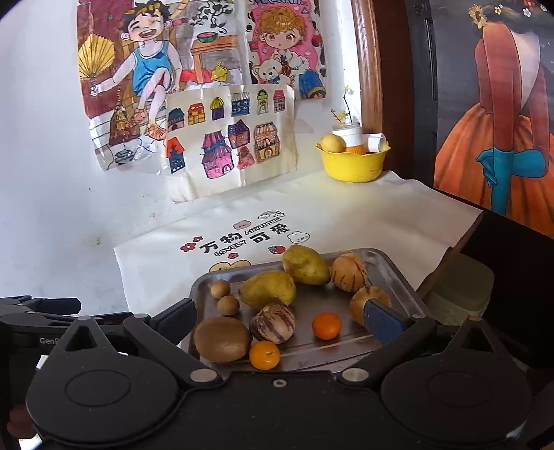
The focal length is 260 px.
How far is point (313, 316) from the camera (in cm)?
31.9
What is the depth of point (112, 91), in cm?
37.8
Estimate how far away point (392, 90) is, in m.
0.643
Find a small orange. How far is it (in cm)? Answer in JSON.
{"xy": [325, 324], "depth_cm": 27.7}
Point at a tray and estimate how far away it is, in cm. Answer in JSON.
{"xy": [304, 352], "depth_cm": 27.2}
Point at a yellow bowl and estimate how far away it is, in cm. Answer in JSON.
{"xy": [350, 168], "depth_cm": 63.1}
